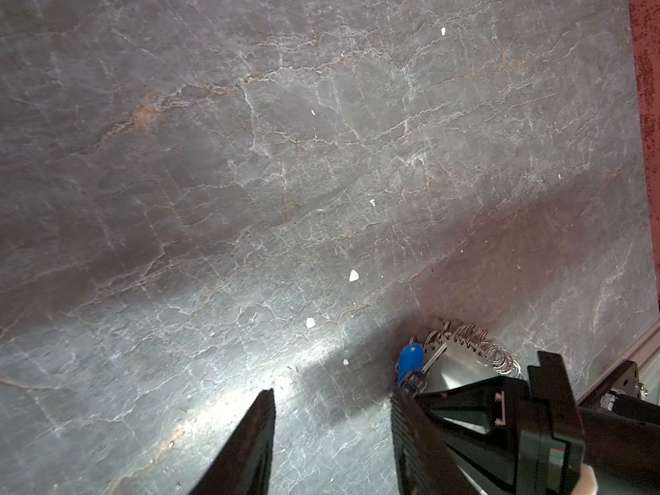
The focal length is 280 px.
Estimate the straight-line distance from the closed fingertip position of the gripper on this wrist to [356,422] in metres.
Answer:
0.151

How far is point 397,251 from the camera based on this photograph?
9.51 inches

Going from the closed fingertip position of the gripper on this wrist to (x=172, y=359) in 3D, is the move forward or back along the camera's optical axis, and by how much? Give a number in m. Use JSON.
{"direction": "forward", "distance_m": 0.073}

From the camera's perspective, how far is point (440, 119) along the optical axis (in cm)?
26.5

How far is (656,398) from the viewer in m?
0.456

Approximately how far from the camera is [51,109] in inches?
5.75

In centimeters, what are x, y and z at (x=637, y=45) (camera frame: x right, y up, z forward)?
(55.5, 34.2, 49.1)

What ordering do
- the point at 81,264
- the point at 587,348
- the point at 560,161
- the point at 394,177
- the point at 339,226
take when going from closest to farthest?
the point at 81,264 → the point at 339,226 → the point at 394,177 → the point at 560,161 → the point at 587,348

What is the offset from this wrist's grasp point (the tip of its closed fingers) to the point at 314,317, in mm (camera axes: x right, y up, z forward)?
(-12, 1, 112)

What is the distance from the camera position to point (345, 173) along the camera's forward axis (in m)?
0.220

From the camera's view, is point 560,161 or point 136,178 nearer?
point 136,178

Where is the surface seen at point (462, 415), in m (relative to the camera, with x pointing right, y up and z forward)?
(0.103, -0.121, 0.215)

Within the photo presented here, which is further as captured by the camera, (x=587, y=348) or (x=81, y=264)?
(x=587, y=348)

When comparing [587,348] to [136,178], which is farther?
[587,348]

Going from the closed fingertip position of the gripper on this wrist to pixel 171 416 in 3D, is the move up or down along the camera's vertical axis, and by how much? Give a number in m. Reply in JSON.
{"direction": "down", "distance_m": 0.045}

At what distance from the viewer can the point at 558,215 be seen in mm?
352

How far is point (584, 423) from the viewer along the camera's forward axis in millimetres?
167

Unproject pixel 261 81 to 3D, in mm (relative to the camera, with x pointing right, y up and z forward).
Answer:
(-47, 108, 192)

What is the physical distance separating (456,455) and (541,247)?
26.1cm

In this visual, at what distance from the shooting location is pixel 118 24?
158mm

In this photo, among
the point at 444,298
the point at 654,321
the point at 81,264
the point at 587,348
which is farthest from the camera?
the point at 654,321

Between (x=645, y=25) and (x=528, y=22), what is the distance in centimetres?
36.8

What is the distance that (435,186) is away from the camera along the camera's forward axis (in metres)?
0.261

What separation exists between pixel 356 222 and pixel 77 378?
0.192 meters

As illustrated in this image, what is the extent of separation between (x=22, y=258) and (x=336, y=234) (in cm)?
17.7

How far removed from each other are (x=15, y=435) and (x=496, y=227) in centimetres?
38.7

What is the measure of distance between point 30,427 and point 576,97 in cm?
60.9
